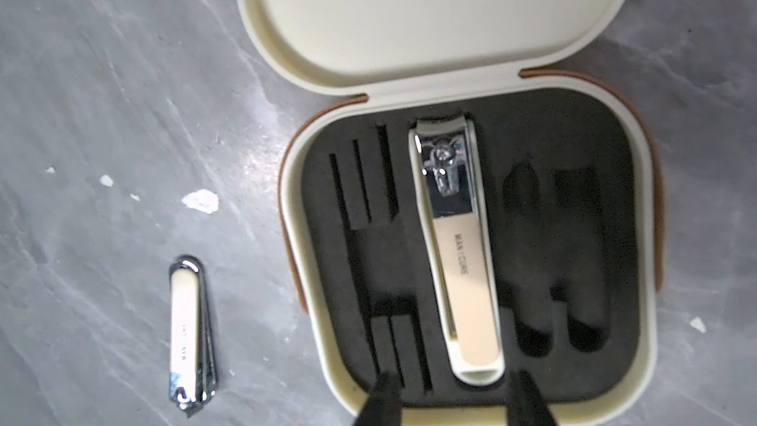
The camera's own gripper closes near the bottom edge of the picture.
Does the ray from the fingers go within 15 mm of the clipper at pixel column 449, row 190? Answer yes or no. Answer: no
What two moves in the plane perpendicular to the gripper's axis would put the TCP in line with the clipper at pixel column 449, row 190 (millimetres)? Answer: 4 mm right, 26 mm up
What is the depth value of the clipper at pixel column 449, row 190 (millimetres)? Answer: 123 mm
